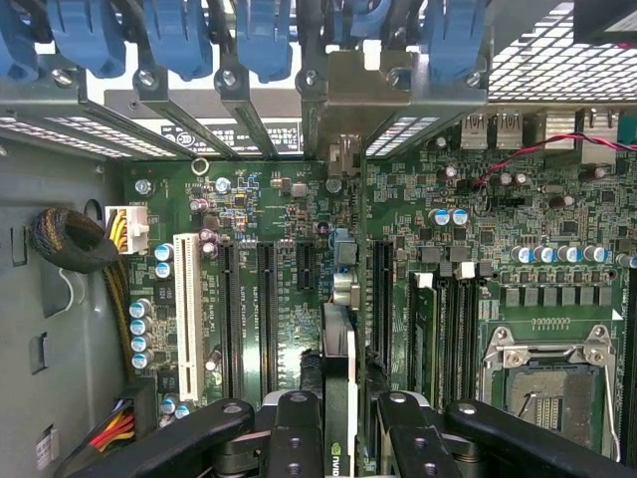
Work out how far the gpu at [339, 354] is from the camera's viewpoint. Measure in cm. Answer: 13.5 centimetres.
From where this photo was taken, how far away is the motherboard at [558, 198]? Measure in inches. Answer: 8.1 inches.
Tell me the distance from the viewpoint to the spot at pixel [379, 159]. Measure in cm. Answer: 20.7 centimetres.
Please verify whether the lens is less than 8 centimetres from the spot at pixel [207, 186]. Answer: No.
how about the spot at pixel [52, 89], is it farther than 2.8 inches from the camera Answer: Yes.
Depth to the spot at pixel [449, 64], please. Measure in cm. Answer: 9.0 centimetres.
